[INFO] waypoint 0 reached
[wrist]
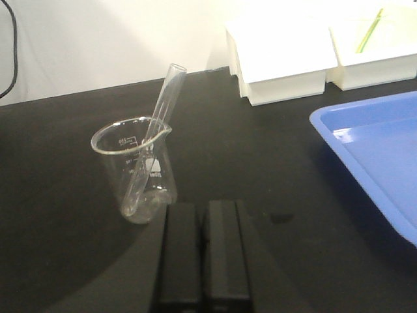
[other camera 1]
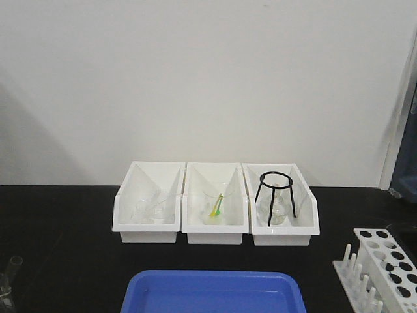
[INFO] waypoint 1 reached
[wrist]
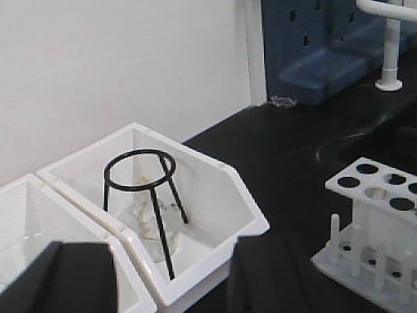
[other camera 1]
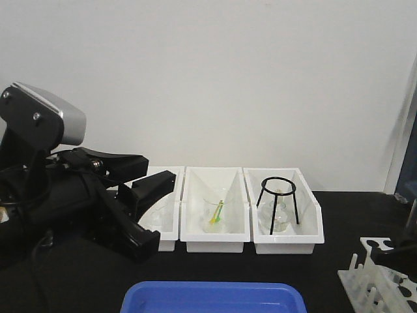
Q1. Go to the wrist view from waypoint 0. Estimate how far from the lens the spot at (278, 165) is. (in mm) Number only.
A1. 414

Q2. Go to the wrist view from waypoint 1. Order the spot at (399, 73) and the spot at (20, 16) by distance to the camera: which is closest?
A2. spot at (20, 16)

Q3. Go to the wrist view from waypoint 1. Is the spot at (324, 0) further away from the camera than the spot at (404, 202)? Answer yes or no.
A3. Yes.

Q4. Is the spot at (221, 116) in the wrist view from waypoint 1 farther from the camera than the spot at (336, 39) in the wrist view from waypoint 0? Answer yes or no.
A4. Yes.

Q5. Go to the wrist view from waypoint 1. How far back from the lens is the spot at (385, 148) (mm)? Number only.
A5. 925

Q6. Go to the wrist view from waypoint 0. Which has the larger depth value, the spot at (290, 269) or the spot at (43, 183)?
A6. spot at (43, 183)

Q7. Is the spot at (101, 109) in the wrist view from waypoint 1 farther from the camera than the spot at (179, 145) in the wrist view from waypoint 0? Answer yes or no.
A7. Yes.

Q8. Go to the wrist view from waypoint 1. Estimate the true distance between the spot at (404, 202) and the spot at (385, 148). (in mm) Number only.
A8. 345

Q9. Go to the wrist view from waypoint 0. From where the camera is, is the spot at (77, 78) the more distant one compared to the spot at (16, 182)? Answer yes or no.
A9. Yes.

